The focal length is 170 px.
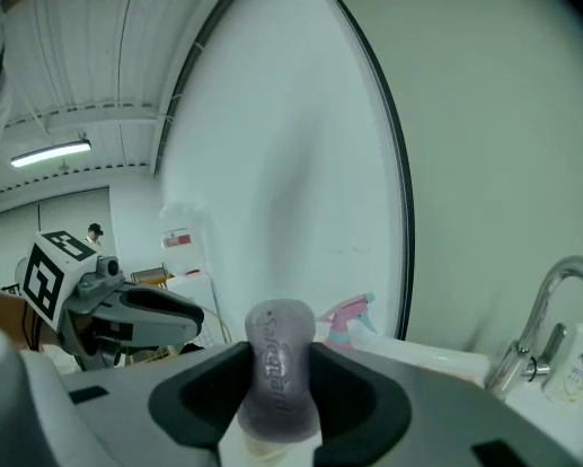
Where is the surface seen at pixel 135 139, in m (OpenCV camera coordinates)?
(-2.413, -1.623, 1.982)

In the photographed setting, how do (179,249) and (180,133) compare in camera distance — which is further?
(180,133)

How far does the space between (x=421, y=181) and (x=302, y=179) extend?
309 millimetres

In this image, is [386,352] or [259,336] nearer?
[259,336]

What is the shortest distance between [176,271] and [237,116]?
0.993m

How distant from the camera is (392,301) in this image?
1.108ft

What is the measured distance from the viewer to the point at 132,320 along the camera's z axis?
0.096 meters

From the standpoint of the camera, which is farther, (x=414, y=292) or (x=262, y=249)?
(x=262, y=249)

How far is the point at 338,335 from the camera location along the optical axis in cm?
22.7

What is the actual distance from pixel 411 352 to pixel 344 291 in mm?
210

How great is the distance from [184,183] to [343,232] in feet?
5.106

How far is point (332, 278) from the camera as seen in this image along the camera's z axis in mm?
418

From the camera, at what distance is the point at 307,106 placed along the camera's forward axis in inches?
16.56

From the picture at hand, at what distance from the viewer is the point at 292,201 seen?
1.626 ft

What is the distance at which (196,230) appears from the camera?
1068 millimetres

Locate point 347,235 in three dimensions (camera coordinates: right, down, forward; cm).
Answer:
(12.8, 0.2, 38.1)

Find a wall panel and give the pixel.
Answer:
(502, 137)

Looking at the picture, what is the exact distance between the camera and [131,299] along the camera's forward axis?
0.137m
